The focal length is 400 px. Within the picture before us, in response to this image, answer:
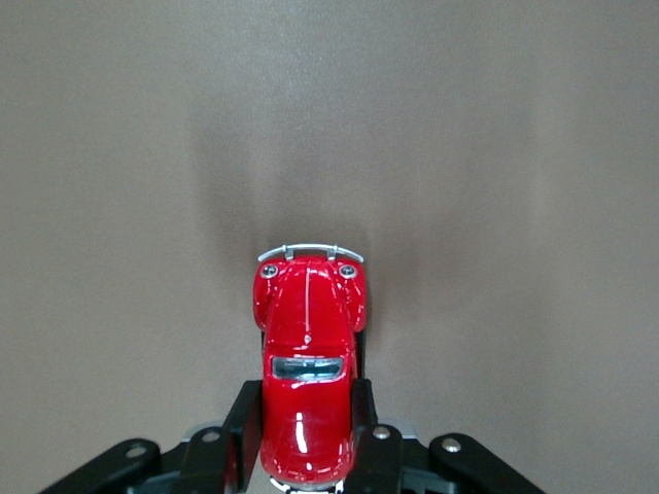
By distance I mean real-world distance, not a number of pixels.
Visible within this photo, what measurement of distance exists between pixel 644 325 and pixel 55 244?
25.9cm

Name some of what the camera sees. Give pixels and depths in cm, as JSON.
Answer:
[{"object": "red beetle toy", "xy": [306, 384], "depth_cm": 13.8}]

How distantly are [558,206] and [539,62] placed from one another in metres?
0.057

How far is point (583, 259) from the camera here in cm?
16.7

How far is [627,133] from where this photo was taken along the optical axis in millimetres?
158

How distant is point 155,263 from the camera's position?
0.173 meters

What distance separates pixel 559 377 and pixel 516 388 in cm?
2.0

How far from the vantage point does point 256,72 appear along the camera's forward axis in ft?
0.515

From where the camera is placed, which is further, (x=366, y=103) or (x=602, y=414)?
(x=602, y=414)

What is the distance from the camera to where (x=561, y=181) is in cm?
16.2

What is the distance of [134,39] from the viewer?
6.14 inches

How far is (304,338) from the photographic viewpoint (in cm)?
14.0

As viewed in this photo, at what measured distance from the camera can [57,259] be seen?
0.174 metres

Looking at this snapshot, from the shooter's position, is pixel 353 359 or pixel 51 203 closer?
pixel 353 359

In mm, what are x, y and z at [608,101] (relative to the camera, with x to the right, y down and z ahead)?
(108, -59, 155)

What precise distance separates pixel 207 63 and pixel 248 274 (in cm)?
8.7

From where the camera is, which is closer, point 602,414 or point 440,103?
point 440,103

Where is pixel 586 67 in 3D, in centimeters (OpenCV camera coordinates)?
(9.8, -7.1, 15.3)
